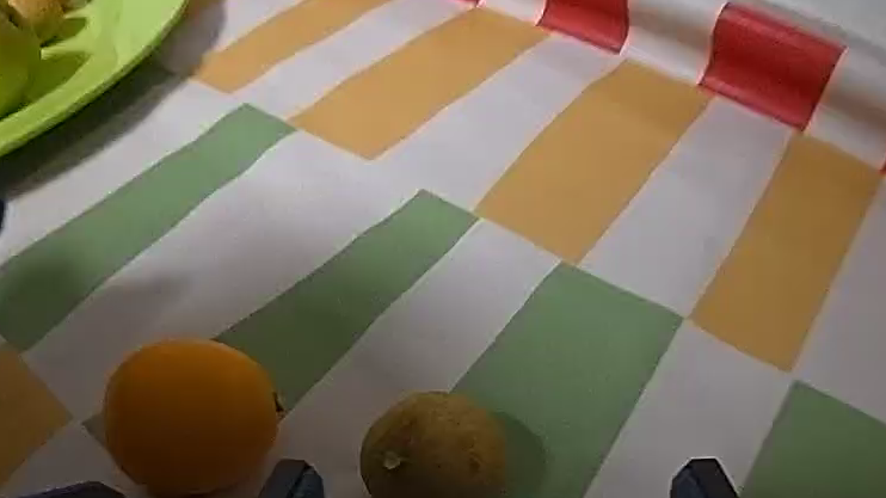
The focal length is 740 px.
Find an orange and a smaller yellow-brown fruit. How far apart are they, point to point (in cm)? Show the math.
Orange: pixel (191, 416), depth ≈ 13.0 cm
Smaller yellow-brown fruit: pixel (436, 460), depth ≈ 13.1 cm
Gap across the image ≈ 4.8 cm
Depth gap = 13.1 - 13.0 = 0.1 cm
Straight-line distance = √(gap across the image² + depth gap²) = √(4.8² + 0.1²) = 4.8 cm
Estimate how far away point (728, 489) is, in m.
0.106
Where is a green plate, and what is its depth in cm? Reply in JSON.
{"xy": [129, 16], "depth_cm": 26.2}
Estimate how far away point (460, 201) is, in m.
0.212
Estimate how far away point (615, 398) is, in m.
0.169
